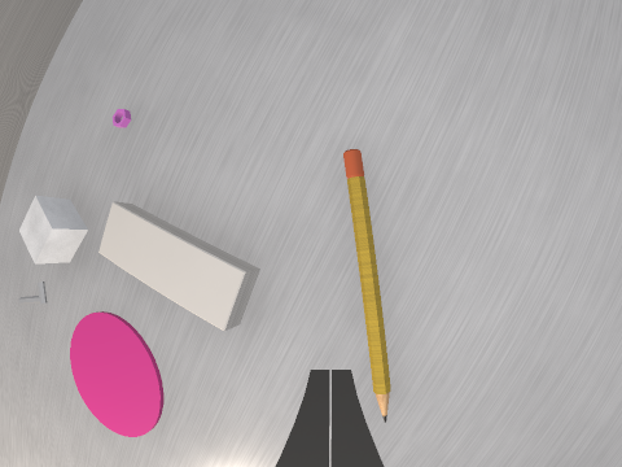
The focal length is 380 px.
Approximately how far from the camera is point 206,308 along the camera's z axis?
201 mm

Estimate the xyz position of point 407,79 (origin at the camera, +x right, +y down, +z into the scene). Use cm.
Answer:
(5.3, -8.5, 19.3)

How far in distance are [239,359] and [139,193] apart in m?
0.129

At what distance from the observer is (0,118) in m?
0.450

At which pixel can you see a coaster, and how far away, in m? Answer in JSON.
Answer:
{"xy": [117, 374], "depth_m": 0.241}

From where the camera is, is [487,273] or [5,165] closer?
[487,273]

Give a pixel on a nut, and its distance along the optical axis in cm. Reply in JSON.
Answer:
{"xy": [119, 116], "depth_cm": 24.6}

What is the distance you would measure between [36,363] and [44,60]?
0.490m

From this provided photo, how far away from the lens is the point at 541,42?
0.170m

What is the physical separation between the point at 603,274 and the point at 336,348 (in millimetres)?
155

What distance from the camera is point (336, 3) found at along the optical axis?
20.5 centimetres

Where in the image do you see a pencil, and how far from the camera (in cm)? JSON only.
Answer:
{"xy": [368, 278], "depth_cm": 18.8}

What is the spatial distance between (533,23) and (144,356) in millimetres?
327

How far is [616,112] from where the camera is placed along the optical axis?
0.518 feet

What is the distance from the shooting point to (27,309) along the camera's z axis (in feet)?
0.924

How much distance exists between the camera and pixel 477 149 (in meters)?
0.182

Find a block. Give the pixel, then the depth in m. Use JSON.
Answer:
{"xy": [179, 265], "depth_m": 0.206}

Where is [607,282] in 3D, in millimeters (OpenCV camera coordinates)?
(161, 27, 160)

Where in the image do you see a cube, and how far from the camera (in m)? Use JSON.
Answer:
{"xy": [52, 230], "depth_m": 0.222}

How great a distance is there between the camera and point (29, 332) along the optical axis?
0.282m
